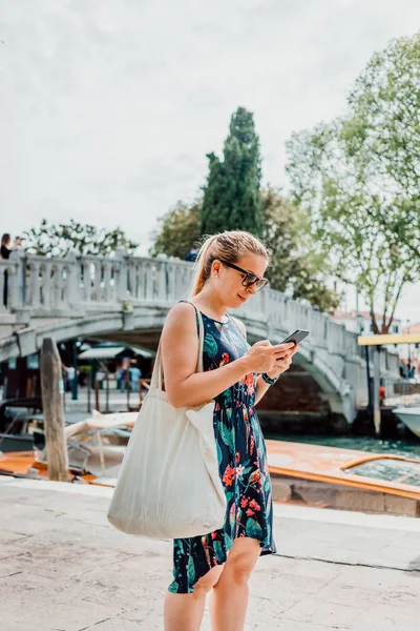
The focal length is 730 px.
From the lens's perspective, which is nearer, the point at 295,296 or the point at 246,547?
the point at 246,547

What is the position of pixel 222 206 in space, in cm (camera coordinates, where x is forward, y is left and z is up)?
(2783, -46, 413)

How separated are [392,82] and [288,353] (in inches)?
810

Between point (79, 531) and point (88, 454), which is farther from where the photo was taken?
point (88, 454)

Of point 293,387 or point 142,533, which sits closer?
point 142,533

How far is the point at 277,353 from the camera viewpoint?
1.83 metres

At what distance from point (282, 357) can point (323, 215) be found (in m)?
21.2

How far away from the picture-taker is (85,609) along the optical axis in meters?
2.54

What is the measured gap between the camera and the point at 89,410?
20.6m

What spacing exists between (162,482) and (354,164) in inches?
832

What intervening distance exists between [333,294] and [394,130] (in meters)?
10.3

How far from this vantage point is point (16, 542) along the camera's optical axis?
3506mm

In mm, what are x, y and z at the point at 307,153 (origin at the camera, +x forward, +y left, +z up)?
(23906, -3172, 5299)

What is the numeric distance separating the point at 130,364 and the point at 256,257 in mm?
34467

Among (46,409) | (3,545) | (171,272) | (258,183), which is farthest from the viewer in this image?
(258,183)

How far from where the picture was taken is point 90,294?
40.9ft

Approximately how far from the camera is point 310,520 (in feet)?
13.0

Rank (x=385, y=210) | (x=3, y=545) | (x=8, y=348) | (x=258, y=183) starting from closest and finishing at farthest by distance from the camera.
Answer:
(x=3, y=545) < (x=8, y=348) < (x=385, y=210) < (x=258, y=183)

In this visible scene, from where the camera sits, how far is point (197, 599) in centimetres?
180

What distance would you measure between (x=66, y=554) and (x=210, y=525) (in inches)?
70.6

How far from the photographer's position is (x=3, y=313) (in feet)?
35.9

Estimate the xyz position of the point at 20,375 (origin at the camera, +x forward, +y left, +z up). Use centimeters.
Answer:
(2223, 576, -183)

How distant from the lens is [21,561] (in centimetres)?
317
